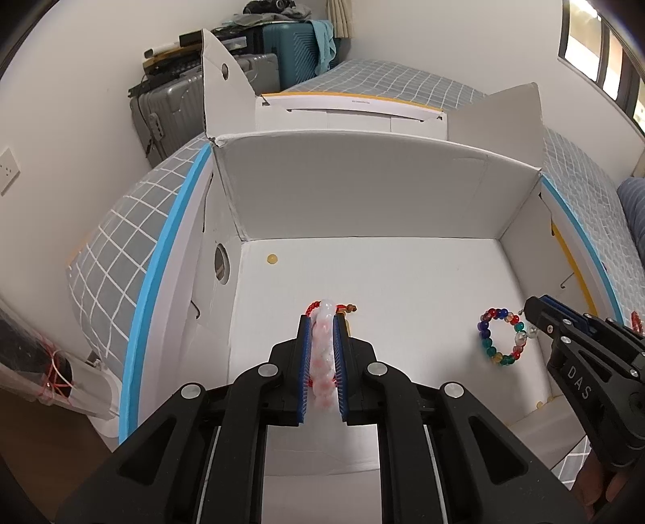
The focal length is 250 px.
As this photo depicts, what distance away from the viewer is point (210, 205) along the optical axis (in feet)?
0.53

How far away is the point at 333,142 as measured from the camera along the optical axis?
0.556 ft

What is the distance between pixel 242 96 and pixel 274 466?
39.1 centimetres

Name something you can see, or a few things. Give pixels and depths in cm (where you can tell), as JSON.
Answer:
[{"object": "white cardboard box", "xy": [363, 194], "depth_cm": 21.3}, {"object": "loose yellow bead", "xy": [272, 259], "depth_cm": 24.0}, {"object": "pale pink bead bracelet", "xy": [325, 355]}]

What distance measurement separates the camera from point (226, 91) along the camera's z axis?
18.9 cm

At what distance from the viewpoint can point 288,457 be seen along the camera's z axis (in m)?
0.14

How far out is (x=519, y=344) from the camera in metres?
0.18

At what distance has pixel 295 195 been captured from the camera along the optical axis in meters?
0.21

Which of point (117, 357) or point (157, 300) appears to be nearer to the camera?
point (157, 300)

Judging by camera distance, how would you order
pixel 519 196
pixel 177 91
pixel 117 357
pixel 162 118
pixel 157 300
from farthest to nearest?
pixel 162 118 → pixel 177 91 → pixel 519 196 → pixel 117 357 → pixel 157 300

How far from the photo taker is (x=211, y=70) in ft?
0.48

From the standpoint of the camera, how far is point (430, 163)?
0.608ft

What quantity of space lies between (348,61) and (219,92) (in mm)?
999

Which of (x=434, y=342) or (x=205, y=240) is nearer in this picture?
(x=205, y=240)

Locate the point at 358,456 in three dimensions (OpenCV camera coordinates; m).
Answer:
(0.029, 0.145, 0.144)

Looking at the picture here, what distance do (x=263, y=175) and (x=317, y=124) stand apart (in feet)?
0.76

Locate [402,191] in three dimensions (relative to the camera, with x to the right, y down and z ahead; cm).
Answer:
(7.5, -6.7, 21.1)

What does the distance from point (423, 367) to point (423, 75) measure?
1.10m
